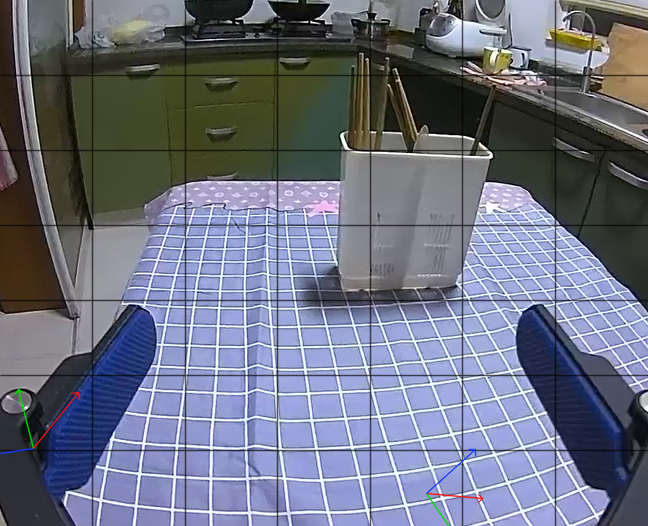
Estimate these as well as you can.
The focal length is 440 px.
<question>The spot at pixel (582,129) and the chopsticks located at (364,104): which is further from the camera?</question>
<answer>spot at pixel (582,129)</answer>
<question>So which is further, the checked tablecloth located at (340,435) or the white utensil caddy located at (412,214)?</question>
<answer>white utensil caddy</answer>
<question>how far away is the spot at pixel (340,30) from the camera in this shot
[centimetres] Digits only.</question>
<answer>203.9</answer>
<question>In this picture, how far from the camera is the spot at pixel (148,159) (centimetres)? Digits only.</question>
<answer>175.5</answer>
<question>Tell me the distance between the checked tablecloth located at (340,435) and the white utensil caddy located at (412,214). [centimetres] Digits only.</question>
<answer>21.7</answer>
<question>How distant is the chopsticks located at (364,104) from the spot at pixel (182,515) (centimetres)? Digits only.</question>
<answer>39.3</answer>
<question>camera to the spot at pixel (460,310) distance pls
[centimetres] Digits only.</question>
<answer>44.6</answer>
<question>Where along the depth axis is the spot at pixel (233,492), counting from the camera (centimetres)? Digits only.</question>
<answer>27.1</answer>
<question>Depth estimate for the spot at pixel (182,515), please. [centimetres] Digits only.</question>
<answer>25.1</answer>
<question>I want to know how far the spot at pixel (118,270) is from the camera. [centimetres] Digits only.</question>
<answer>163.3</answer>
